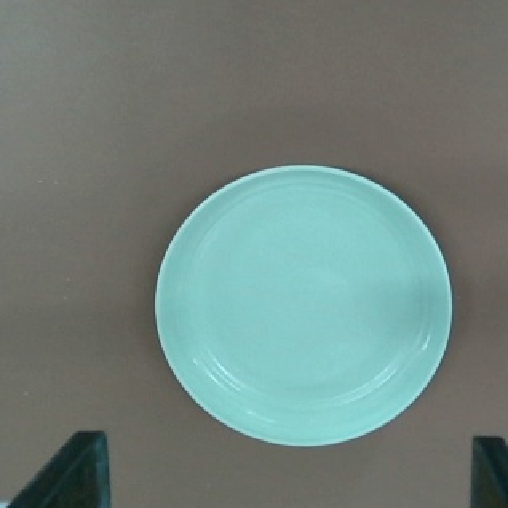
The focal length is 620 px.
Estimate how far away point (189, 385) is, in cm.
43.0
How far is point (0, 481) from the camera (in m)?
0.473
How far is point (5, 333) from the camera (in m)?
0.447
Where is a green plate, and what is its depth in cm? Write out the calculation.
Pixel: (305, 301)
Edge pixels: (155, 305), (451, 305)
Size in the image = 451 - 155 = 296 px
Actual size ≈ 19.9 cm
Depth = focal length · actual size / size in the image = 620 · 19.9 / 296 = 41.7 cm
